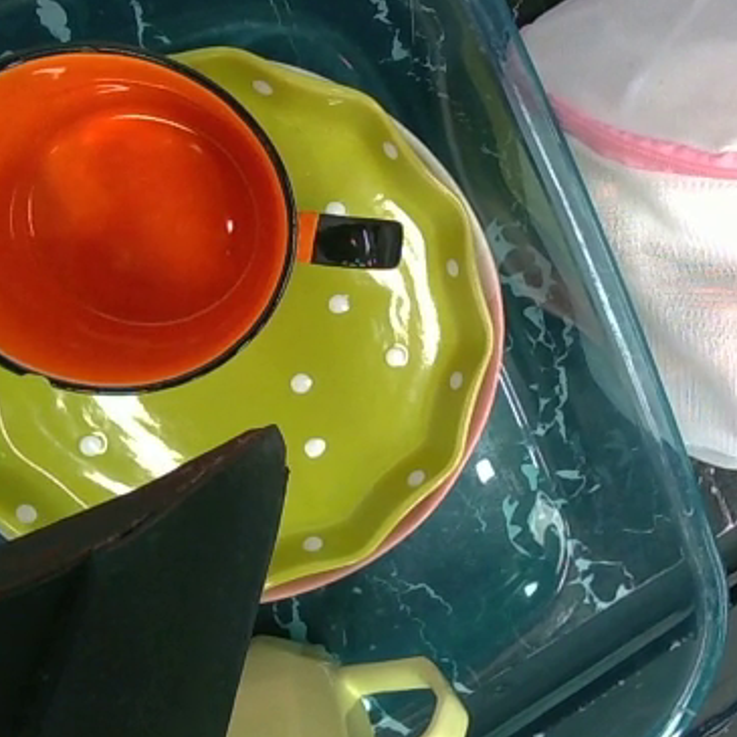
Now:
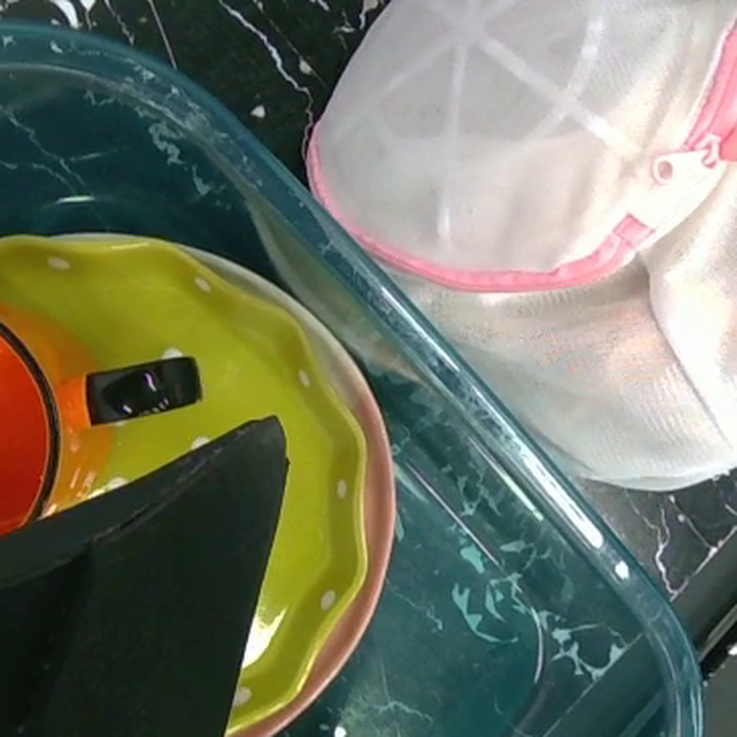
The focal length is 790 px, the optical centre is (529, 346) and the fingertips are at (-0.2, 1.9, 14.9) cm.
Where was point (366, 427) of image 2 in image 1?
[493, 326]
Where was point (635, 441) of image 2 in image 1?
[716, 408]
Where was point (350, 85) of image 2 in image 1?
out of view
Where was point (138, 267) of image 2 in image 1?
[335, 114]
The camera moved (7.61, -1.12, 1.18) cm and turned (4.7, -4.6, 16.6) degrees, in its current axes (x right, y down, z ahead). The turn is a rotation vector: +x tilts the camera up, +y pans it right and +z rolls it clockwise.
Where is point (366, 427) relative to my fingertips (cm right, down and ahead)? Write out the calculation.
Same point in image 1: (493, 326)
Lens distortion: small
Without the rotation = (493, 326) rotated by (-4.7, 4.6, -16.6) degrees = (561, 392)
Shift in x = 561 - 366 = 195 px
Pixels from centre = 561 - 529 = 32 px
Depth = (focal length × move right - pixels from centre × move ahead) / shift = (790 × 7.61 - 32 × 1.18) / 195 = (6011.9 - 37.76) / 195 = 5974.14 / 195 = 30.6 cm
Right of the camera = (x - centre x) × depth / focal length = (366 - 529) × 30.6 / 790 = -6.3 cm
Down from the camera = (y - centre y) × depth / focal length = (427 - 346) × 30.6 / 790 = 3.1 cm
Offset = (right, down, depth) - fingertips = (-6.3, 3.1, 30.6) - (-0.2, 1.9, 14.9) = (-6.1, 1.2, 15.7) cm
Would the fingertips close on that exact spot? no
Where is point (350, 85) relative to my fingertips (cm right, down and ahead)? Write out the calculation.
Same point in image 1: out of view, so can't triangulate
Depth by eye ≈ 27.6 cm
Right of the camera = (x - centre x) × depth / focal length = (350 - 529) × 27.6 / 790 = -6.3 cm
Down from the camera = (y - centre y) × depth / focal length = (85 - 346) × 27.6 / 790 = -9.1 cm
Offset = (right, down, depth) - fingertips = (-6.3, -9.1, 27.6) - (-0.2, 1.9, 14.9) = (-6.1, -11.0, 12.7) cm
Would the fingertips close on that exact spot? no
